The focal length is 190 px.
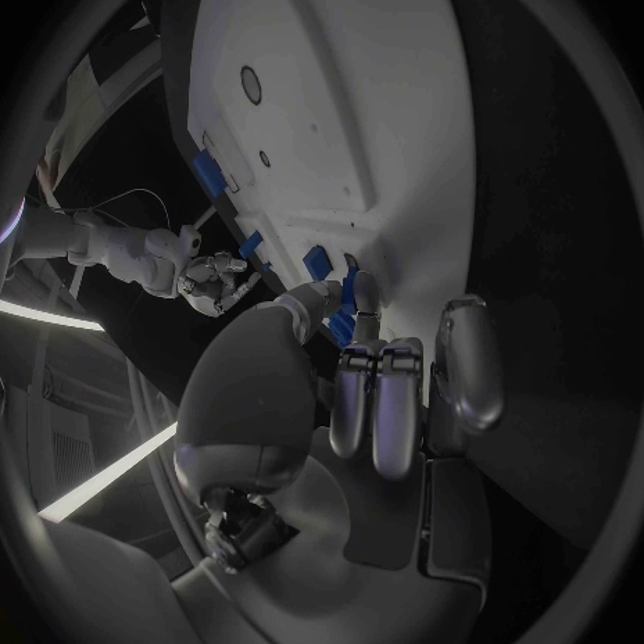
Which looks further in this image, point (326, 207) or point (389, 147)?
point (326, 207)

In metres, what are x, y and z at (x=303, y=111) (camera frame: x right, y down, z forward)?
(-0.010, -0.085, 0.073)

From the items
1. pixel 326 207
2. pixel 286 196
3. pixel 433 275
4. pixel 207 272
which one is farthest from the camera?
pixel 207 272

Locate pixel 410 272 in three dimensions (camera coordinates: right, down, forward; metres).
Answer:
(0.056, -0.025, 0.110)

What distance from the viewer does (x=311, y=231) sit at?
15.3 centimetres

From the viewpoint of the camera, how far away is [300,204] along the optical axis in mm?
137

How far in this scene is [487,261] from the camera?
6.4 cm

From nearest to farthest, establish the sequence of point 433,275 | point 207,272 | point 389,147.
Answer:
point 389,147
point 433,275
point 207,272

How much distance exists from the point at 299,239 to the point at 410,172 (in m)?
0.135

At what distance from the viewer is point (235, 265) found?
13.32 inches

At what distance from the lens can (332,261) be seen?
0.163 metres

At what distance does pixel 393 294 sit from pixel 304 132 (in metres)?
0.109

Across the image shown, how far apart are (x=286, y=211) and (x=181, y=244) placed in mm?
278

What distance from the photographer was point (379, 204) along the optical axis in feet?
0.307

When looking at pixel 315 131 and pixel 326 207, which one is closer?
pixel 315 131

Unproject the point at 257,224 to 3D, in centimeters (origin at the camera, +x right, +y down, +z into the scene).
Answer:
(-9.2, -11.1, 24.7)

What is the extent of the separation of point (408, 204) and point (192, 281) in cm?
38.6

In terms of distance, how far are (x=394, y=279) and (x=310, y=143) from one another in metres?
0.089

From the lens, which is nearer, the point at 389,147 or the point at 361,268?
the point at 389,147

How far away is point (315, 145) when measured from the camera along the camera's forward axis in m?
0.084

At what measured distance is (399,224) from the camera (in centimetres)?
9.3

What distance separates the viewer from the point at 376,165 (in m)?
0.078
